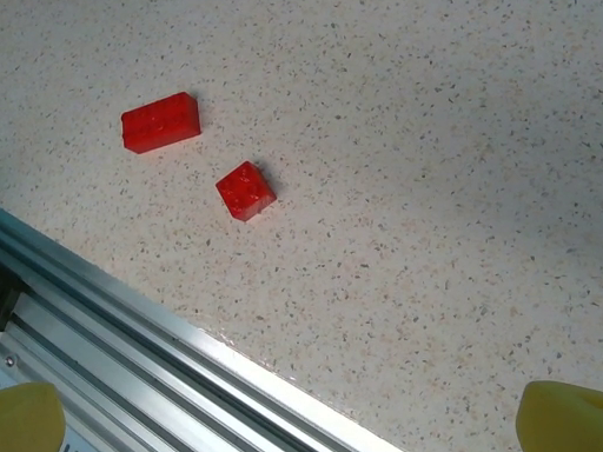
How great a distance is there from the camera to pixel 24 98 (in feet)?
1.496

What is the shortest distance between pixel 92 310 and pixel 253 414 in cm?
17.2

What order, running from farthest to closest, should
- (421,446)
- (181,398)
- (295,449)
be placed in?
(181,398)
(295,449)
(421,446)

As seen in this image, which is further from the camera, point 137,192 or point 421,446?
point 137,192

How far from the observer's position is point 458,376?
0.287 metres

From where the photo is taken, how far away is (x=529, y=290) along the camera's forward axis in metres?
0.282

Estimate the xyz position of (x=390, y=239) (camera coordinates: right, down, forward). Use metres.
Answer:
(0.060, 0.009, 0.315)

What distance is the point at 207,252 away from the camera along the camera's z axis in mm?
359

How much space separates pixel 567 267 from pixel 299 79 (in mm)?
225

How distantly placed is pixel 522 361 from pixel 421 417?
7.0 centimetres

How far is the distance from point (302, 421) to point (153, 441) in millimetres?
124

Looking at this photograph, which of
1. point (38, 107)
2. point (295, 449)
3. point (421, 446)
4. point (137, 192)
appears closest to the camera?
point (421, 446)

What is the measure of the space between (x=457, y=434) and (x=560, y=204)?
0.154m

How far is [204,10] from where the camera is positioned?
398 millimetres

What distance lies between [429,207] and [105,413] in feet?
0.990

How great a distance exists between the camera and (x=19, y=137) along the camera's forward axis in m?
0.449

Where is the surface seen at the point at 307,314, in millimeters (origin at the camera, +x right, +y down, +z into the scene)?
(4, 63, 325)

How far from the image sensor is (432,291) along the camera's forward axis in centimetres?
30.0

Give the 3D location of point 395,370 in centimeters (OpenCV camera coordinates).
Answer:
(6.1, 9.4, 30.0)

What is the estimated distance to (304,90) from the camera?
0.354m

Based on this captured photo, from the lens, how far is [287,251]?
33.7 centimetres

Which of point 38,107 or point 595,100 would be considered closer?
point 595,100

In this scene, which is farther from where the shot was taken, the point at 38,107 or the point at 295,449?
the point at 38,107
